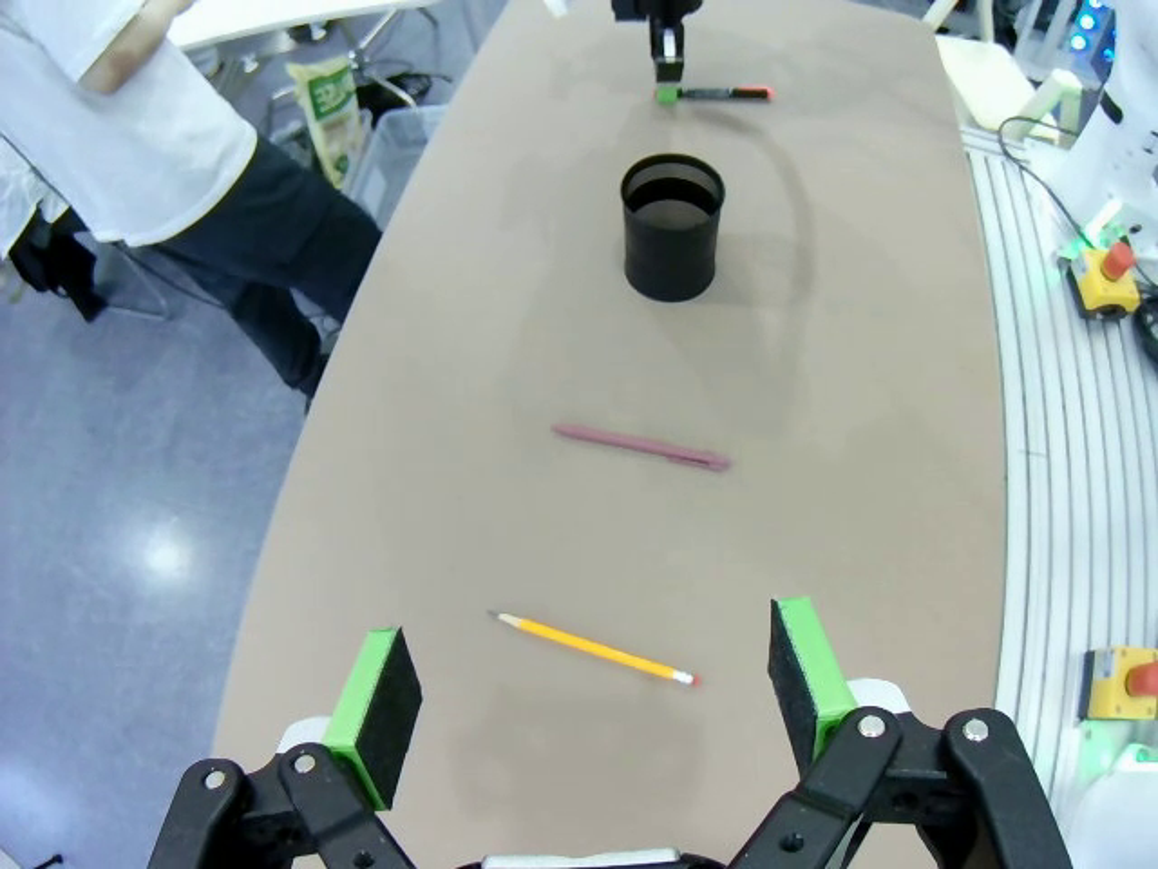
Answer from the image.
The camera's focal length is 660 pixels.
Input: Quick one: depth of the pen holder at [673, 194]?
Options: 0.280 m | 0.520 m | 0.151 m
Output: 0.520 m
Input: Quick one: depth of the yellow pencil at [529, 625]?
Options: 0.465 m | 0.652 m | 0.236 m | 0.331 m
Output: 0.465 m
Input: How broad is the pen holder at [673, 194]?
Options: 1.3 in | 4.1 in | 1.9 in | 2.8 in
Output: 2.8 in
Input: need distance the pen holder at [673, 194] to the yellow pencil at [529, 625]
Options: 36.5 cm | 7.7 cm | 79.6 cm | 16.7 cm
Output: 36.5 cm
